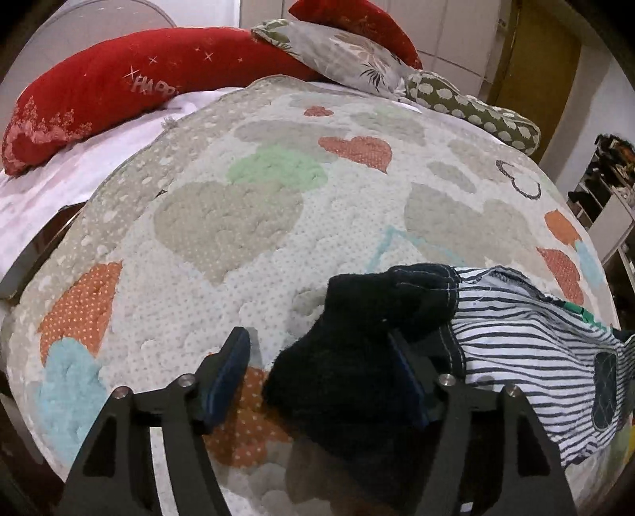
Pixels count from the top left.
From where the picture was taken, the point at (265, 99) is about 36 cm away.
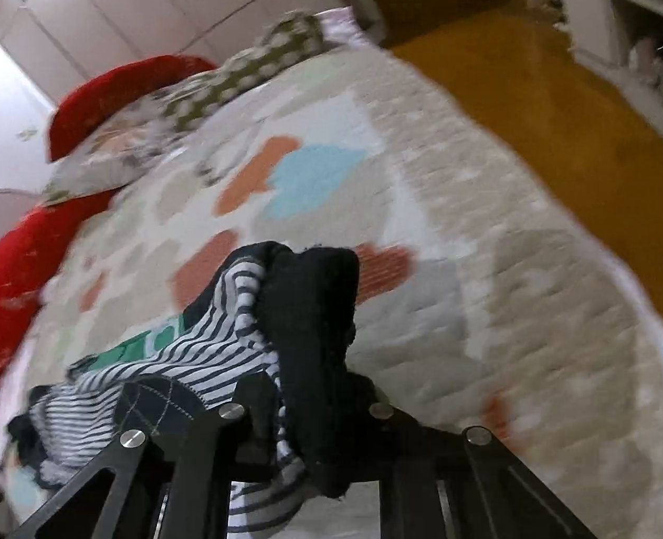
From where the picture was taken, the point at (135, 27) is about 135 cm away.
